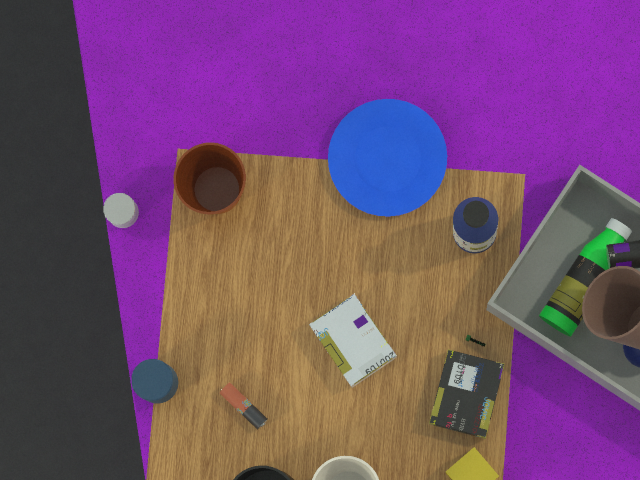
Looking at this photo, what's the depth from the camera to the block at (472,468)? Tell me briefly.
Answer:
The camera is 2.61 m from the block at (472,468).
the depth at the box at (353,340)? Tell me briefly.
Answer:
2.65 m or so.
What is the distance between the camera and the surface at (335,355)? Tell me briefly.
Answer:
2.65 m.
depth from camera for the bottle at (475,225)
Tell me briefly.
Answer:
About 2.54 m from the camera.
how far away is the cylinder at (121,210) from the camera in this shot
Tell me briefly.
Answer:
It's about 2.69 m away.
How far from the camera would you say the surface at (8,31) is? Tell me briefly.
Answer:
The surface at (8,31) sits about 3.61 m away.
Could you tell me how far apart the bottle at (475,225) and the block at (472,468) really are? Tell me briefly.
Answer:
My estimate is 0.30 m.
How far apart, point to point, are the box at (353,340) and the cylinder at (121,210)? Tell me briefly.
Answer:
Estimated: 0.33 m.
